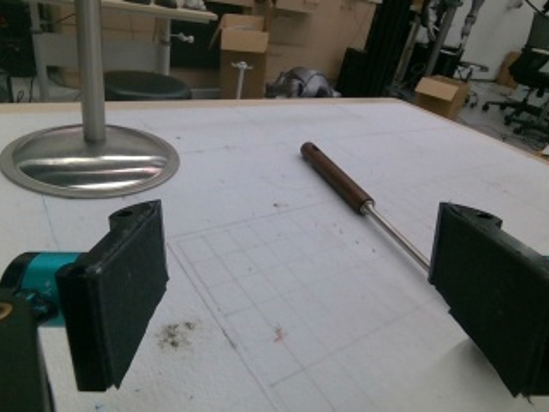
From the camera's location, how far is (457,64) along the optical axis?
11.840 feet

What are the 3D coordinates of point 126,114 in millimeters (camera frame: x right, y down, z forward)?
(-180, -112, 446)

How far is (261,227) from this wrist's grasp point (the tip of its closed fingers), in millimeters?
183

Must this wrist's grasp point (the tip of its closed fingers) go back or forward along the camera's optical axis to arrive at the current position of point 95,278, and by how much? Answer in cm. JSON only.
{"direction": "back", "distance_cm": 5.1}

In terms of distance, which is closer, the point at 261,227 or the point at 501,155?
the point at 261,227

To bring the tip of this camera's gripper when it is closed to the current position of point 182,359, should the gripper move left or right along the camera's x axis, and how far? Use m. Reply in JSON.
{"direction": "left", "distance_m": 0.052}

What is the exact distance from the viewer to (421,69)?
365.3cm

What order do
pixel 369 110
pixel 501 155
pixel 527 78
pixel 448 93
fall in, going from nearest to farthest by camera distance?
pixel 501 155 → pixel 369 110 → pixel 448 93 → pixel 527 78

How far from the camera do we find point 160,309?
0.209 meters

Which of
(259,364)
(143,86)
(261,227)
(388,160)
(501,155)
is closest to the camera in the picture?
(259,364)

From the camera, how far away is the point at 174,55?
253.9 cm

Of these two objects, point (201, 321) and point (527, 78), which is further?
point (527, 78)

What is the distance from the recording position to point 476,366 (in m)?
0.217

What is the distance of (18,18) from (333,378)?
2.910 m

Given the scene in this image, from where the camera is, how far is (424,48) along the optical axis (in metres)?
3.602

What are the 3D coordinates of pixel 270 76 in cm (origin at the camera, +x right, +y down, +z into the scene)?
(-3.8, -107.4, 308.7)

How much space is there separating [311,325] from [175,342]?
0.256 feet

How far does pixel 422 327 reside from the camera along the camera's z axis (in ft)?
0.772

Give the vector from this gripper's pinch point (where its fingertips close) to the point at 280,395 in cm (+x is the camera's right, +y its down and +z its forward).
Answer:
(-0.3, 8.4, 6.5)

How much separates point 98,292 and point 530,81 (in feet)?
15.104

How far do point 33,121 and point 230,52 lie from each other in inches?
80.59

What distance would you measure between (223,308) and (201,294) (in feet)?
0.056

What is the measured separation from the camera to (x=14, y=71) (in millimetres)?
2216

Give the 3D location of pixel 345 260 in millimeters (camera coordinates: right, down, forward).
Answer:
(53, 40, 280)

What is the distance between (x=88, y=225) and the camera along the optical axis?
10.16 inches

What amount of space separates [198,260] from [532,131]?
411.6 cm

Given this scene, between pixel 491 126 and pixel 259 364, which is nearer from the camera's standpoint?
pixel 259 364
